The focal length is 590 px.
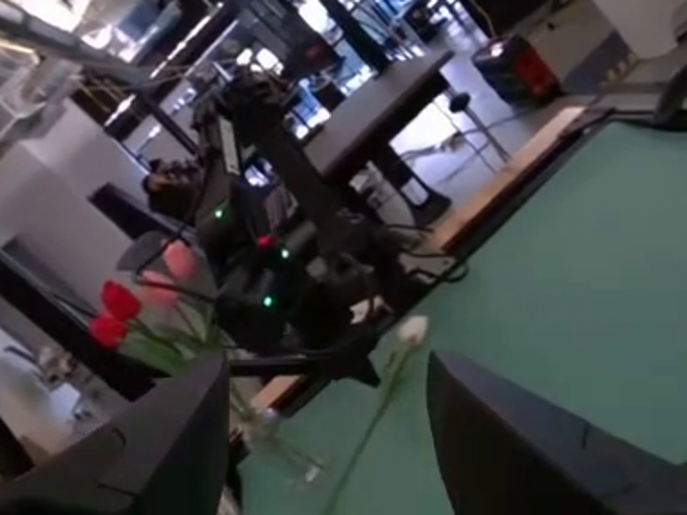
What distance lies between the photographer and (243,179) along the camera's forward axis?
0.63 metres

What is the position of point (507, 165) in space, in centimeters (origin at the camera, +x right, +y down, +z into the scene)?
(25.5, -14.6, 97.0)

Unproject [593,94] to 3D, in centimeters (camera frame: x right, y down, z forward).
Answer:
(124.5, -81.6, 312.5)

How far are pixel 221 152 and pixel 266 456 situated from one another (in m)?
0.37

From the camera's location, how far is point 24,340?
5.38 m

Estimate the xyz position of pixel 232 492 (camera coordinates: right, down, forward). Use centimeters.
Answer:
(-15.7, 33.1, 80.7)

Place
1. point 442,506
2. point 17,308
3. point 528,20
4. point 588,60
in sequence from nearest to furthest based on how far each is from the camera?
point 442,506 → point 17,308 → point 588,60 → point 528,20

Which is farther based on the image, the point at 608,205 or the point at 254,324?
the point at 608,205

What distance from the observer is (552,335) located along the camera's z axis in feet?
2.03

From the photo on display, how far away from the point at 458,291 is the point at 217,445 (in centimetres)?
73.0

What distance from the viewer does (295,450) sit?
71.8 cm

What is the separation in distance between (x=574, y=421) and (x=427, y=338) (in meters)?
0.70

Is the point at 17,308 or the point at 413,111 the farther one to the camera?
the point at 413,111

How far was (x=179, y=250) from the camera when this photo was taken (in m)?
0.66

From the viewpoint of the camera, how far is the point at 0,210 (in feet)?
16.08

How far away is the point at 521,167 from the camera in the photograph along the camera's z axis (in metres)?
0.93

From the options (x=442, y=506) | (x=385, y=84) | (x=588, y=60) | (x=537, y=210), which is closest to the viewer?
(x=442, y=506)

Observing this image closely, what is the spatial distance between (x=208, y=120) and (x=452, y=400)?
0.65 m

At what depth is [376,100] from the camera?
1.46 metres

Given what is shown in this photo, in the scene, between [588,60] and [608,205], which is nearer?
[608,205]

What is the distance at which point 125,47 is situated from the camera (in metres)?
4.83

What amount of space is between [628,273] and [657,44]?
2.82 metres

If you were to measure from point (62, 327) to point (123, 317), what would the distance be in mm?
185
